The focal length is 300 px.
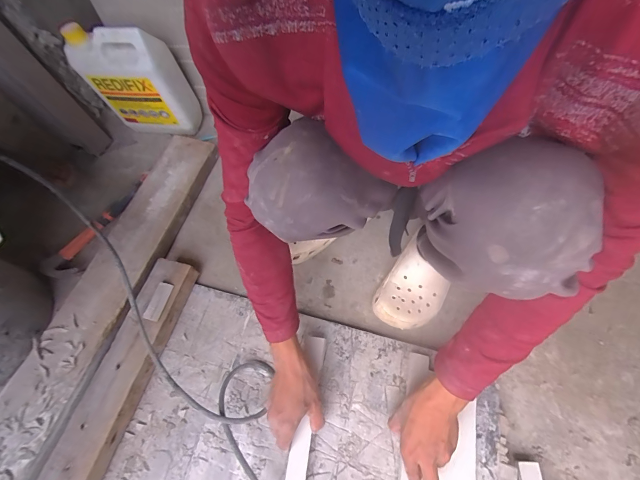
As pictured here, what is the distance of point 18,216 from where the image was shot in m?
0.665

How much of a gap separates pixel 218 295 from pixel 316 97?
487 mm

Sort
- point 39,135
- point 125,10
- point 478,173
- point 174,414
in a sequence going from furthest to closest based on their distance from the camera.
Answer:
1. point 39,135
2. point 125,10
3. point 174,414
4. point 478,173

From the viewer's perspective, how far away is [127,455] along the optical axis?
0.504 metres

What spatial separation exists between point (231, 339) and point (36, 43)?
2.562 ft

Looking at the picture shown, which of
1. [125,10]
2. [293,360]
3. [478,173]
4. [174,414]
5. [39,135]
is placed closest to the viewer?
[478,173]

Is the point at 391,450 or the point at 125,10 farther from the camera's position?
the point at 125,10

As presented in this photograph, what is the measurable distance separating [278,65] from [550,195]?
0.713 ft

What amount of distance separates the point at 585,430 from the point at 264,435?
1.705ft

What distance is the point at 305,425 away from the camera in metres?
0.477

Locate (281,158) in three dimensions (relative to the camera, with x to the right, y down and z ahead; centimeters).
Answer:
(-3.2, -6.9, 25.5)

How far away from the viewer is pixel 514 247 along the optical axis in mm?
202

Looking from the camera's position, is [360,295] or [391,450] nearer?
[391,450]

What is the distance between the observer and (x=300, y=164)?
24.9 centimetres

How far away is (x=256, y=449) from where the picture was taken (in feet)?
1.627

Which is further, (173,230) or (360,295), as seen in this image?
(173,230)

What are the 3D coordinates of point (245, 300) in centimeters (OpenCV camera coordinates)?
(-15.5, 12.5, 61.8)

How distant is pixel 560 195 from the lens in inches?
7.44

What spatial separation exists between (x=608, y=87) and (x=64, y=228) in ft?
3.422

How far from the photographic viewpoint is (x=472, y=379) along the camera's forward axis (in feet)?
1.233

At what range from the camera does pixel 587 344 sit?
0.526 m

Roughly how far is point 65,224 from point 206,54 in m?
0.795

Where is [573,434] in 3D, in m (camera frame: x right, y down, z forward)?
(0.404, 0.310, 0.477)
